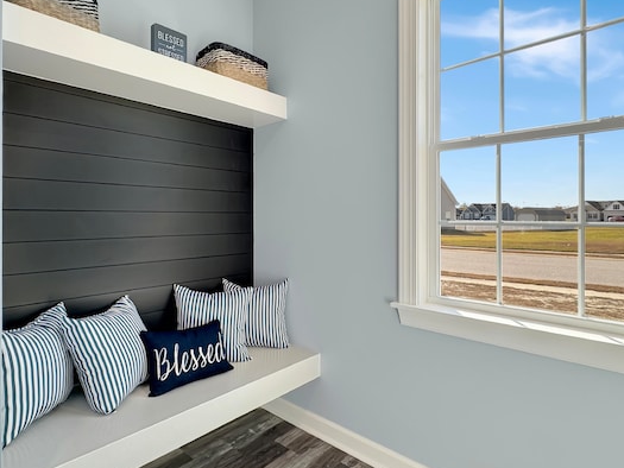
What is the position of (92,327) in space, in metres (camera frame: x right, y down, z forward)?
(-0.92, 0.39, 1.41)

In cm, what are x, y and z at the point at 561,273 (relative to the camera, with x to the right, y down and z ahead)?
(97, 15, 146)

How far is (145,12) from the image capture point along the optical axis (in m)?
1.80

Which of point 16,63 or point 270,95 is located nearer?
point 16,63

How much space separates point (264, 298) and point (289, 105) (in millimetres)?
1198

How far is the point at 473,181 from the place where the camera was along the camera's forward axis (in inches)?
65.6

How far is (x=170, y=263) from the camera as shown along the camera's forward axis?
6.47 feet

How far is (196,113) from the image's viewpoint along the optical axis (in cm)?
202

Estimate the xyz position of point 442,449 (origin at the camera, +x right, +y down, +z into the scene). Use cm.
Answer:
(58, 97, 166)

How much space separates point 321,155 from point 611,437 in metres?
1.67

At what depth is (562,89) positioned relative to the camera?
4.72 ft

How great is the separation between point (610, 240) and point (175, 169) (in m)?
1.99

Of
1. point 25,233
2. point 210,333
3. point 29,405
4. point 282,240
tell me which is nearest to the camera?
point 29,405

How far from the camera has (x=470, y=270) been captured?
5.49 ft

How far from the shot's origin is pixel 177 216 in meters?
2.00

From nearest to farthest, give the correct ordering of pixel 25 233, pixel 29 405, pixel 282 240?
1. pixel 29 405
2. pixel 25 233
3. pixel 282 240

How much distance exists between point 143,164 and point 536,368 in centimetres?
201

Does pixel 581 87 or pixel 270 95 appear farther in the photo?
pixel 270 95

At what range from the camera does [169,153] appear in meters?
1.94

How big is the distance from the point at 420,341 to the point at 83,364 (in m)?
1.46

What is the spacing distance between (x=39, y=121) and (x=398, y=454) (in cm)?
228

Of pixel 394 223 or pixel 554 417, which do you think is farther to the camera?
pixel 394 223

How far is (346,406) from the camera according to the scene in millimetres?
1984
